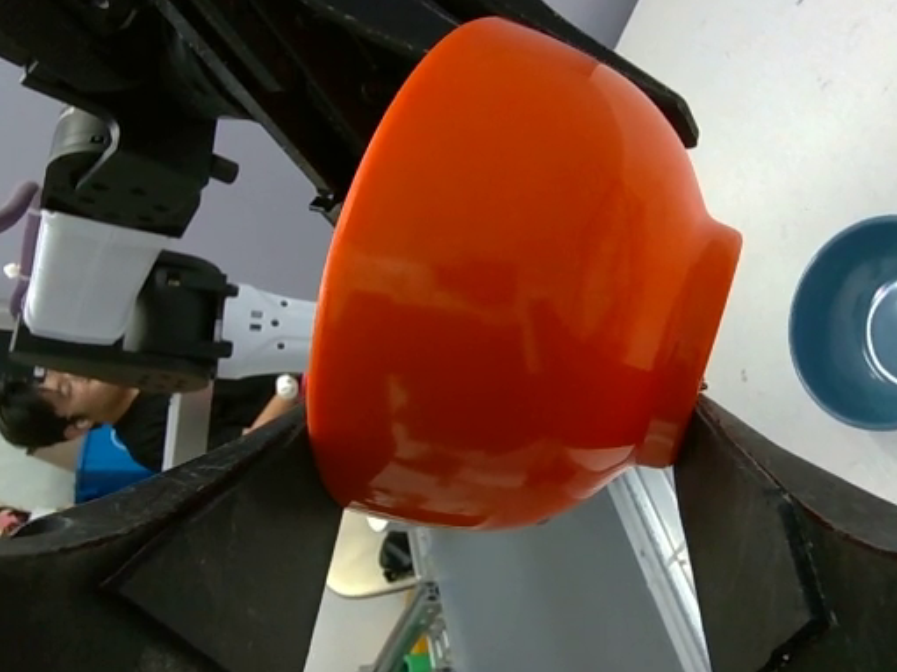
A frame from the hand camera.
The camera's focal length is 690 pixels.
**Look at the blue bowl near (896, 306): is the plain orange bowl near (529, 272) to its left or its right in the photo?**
Left.

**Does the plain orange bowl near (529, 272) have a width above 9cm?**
No.

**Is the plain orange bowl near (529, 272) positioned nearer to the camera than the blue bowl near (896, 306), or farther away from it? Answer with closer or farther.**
Closer.

